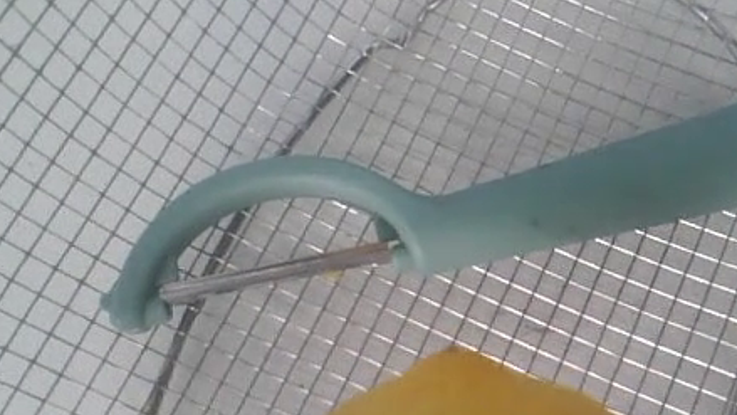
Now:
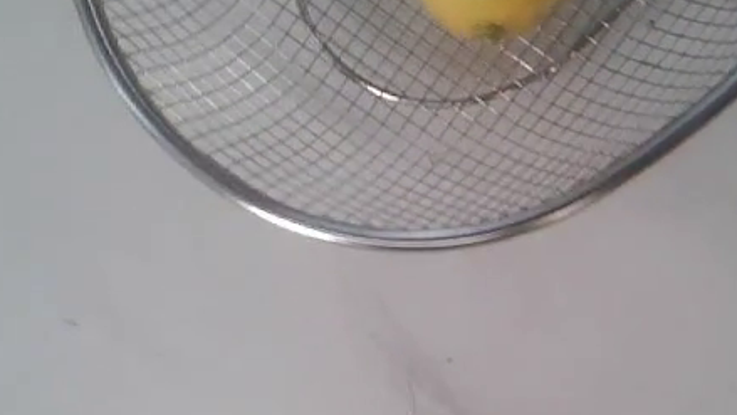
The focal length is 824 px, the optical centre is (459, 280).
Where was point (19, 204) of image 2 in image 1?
out of view
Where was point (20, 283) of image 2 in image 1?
out of view
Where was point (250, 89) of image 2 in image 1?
out of view
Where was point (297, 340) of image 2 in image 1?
out of view
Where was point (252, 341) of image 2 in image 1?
out of view
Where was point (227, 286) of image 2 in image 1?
out of view
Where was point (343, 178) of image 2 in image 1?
out of view
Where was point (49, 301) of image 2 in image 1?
out of view
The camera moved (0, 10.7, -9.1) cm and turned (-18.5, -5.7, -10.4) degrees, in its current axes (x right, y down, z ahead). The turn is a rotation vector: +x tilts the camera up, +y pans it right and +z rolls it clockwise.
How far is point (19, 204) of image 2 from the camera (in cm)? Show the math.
In image 1: out of view, so can't triangulate
Depth ≈ 29.7 cm
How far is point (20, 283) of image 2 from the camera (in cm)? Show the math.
In image 1: out of view, so can't triangulate
Depth ≈ 29.8 cm
